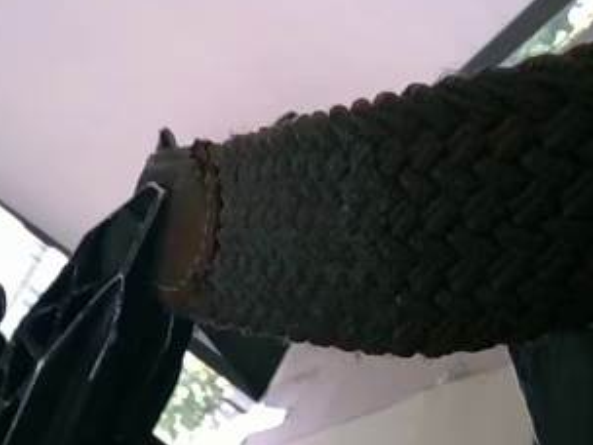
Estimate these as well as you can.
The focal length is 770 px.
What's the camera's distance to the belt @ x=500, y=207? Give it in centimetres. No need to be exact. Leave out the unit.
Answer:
7
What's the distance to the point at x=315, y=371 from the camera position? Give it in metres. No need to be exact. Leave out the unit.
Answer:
0.70
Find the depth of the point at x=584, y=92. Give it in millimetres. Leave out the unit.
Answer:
69
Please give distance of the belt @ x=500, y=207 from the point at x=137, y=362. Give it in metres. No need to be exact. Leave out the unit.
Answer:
0.10
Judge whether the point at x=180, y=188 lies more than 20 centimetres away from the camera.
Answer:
No.
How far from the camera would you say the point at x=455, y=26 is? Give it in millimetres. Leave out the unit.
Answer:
961
